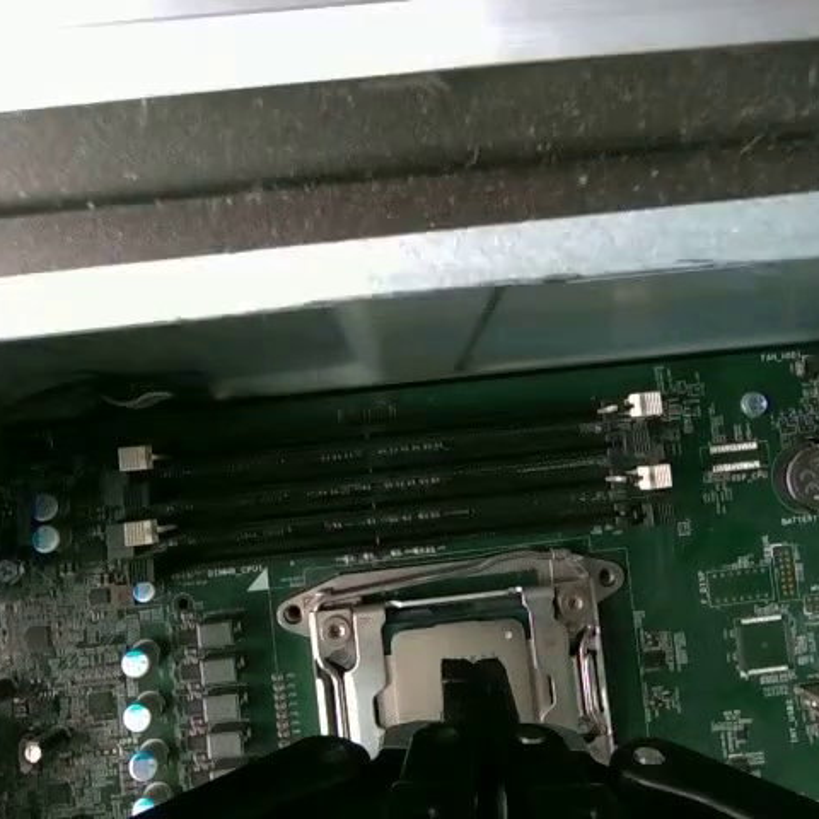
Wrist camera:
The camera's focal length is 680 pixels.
From where the picture was taken, the chip at (761,635) is about 20 cm away.
